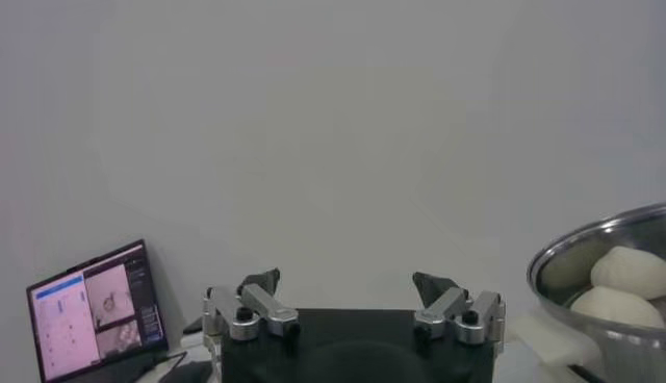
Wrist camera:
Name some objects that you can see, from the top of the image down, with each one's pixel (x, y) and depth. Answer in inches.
1. metal pot: [560, 272], 17.3 in
2. white bun: [642, 274], 15.4 in
3. white bun: [603, 303], 13.5 in
4. black laptop: [98, 320], 30.6 in

